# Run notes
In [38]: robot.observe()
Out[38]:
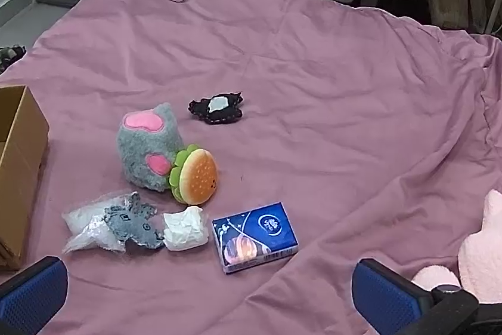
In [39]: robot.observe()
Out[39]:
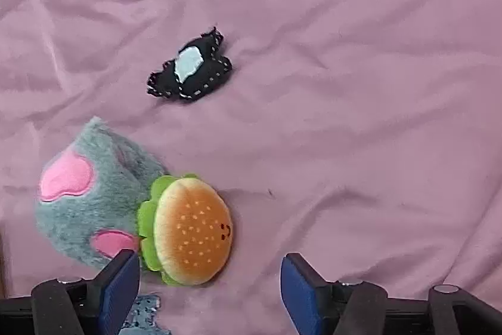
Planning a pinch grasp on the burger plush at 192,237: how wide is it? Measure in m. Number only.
0.053
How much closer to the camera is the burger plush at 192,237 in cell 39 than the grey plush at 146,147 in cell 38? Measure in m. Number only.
0.217
